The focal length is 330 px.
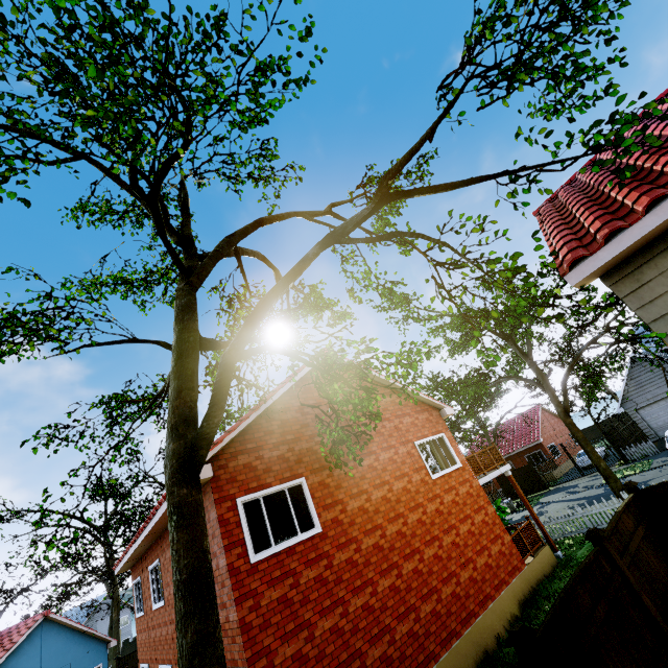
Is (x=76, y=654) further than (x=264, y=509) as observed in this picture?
Yes

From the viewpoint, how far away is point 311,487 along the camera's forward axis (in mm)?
9328

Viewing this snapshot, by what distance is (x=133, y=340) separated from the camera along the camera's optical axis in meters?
8.67

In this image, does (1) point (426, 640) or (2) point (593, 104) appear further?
(1) point (426, 640)

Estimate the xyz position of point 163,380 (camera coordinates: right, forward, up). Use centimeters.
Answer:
(-731, 1430, -199)

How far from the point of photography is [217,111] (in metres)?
7.04

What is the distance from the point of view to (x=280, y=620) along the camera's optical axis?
713cm

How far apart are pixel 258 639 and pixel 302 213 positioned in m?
11.1

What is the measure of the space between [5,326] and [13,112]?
4604 mm

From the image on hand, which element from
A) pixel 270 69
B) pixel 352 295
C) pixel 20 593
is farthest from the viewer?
pixel 20 593

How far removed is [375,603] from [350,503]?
233 centimetres

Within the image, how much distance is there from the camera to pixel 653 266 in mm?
4883

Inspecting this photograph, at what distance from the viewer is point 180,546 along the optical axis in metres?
4.96

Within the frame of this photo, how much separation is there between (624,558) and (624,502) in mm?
1935

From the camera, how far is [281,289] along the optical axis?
6293 mm

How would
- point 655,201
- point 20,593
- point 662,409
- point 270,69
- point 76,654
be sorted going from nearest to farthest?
point 655,201, point 270,69, point 76,654, point 662,409, point 20,593

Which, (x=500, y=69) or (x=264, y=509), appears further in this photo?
(x=264, y=509)

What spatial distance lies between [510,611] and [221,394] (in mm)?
11436

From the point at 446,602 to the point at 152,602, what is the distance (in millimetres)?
10615

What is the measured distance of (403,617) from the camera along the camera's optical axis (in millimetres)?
8516

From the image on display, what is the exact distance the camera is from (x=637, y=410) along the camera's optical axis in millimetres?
26672

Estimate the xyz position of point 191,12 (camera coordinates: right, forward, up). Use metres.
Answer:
(-2.60, 6.09, 5.87)

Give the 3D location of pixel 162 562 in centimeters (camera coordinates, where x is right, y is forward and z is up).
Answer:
(-590, 1147, -783)
